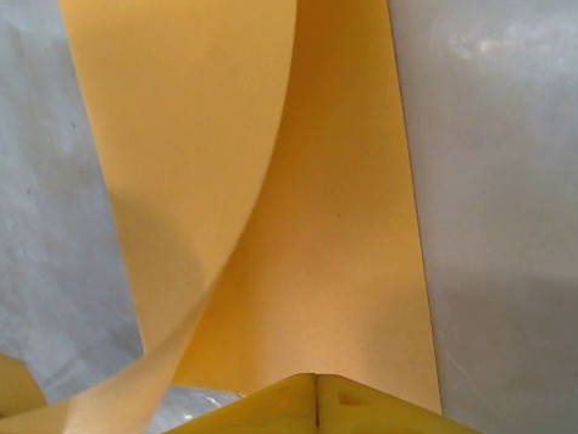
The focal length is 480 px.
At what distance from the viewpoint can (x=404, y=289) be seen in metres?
0.091

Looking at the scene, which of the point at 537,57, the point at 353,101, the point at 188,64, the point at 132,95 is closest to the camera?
the point at 537,57

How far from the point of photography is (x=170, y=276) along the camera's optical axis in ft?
0.491

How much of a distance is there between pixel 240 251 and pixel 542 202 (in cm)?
7.3

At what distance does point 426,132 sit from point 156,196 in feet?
0.287

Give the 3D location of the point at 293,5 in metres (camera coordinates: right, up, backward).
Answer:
(0.001, 0.038, -0.087)

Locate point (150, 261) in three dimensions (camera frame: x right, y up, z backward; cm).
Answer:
(-4.4, -1.4, -15.6)

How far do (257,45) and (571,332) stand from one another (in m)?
0.076

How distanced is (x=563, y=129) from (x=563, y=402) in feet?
0.148

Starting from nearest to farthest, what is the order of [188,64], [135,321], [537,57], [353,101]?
[537,57], [353,101], [188,64], [135,321]

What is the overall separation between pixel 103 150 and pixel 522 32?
0.420ft

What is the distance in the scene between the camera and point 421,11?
72mm

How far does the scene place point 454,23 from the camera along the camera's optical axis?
7.0 centimetres

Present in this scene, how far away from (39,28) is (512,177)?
155 mm

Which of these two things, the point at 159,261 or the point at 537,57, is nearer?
the point at 537,57

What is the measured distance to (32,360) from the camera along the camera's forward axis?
31.2 cm

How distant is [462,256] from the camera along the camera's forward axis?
81mm

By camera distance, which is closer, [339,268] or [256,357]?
[339,268]

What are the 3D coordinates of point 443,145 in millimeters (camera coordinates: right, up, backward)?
(25, 12, -77)

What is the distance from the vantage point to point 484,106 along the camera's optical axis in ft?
0.231

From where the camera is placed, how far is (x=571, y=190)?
0.066 metres

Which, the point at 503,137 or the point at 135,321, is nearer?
the point at 503,137

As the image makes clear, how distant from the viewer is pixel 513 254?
74 millimetres
